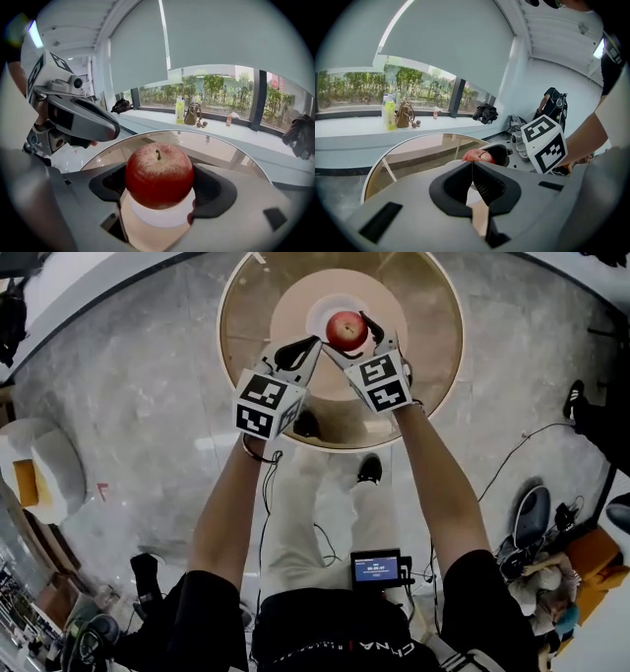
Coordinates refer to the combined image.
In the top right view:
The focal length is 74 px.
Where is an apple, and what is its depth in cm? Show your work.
Location: (473, 155)
Edge pixels: (464, 154), (491, 156)
Apparent span = sqrt((491 - 464)^2 + (156 - 154)^2) = 27 px
Physical span ≈ 6.5 cm
Distance from the camera = focal length * physical span / apparent span = 74 * 6.5 / 27 = 17.8 cm
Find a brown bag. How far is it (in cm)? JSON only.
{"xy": [406, 115], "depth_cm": 42.4}
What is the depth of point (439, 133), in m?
0.444
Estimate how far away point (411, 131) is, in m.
0.457
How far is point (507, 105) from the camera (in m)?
1.678
